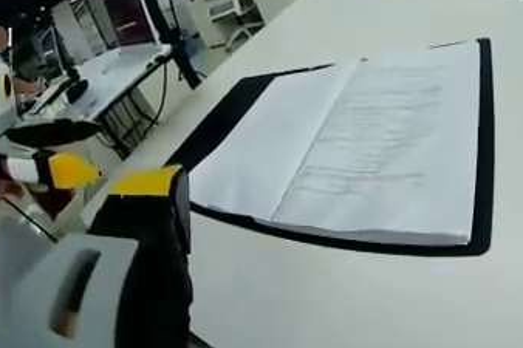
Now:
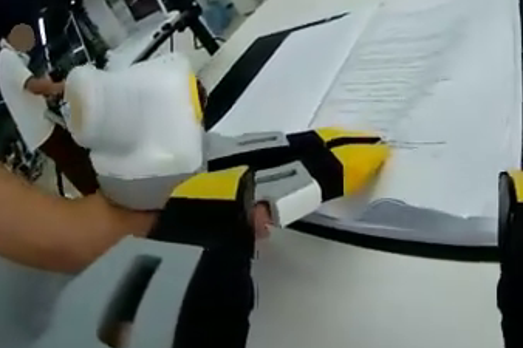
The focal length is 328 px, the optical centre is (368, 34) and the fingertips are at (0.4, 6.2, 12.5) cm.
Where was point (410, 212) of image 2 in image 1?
[391, 225]
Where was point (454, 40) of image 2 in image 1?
[425, 97]
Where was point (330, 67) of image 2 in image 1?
[318, 112]
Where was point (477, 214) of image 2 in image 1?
[440, 231]
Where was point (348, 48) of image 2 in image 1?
[334, 97]
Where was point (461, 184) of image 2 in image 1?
[432, 208]
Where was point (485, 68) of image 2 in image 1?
[450, 122]
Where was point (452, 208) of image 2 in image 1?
[423, 228]
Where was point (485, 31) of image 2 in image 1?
[450, 91]
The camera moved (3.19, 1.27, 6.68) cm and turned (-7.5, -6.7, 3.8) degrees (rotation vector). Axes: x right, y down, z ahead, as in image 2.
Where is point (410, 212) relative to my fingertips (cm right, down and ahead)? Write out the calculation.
In image 1: (391, 225)
Lens distortion: too large to triangulate
Depth by eye ≈ 17.2 cm
Right of the camera ≈ 2.5 cm
Down from the camera ≈ 10.5 cm
From the fingertips = (right, down, depth) − fingertips = (2.5, 10.5, 17.2) − (0.4, 6.2, 12.5) = (2.1, 4.3, 4.7) cm
Would closing now pinch that exact spot? no
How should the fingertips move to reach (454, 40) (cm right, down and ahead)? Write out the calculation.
In image 1: (425, 97)
Lens distortion: small
Without the rotation = (425, 97) rotated by (7.5, 6.7, -3.8) degrees = (467, 49)
Shift in x = 467 − 454 = 13 px
Pixels from centre = 467 − 368 = 99 px
Depth = (focal length × move right − pixels from centre × move ahead) ÷ shift = (328 × 3.19 − 99 × 6.68) ÷ 13 = (1046.32 − 661.32) ÷ 13 = 385 ÷ 13 = 29.6 cm
Right of the camera ≈ 7.9 cm
Down from the camera ≈ 0.6 cm
From the fingertips = (right, down, depth) − fingertips = (7.9, 0.6, 29.6) − (0.4, 6.2, 12.5) = (7.5, -5.6, 17.1) cm
Would closing now pinch that exact spot? no
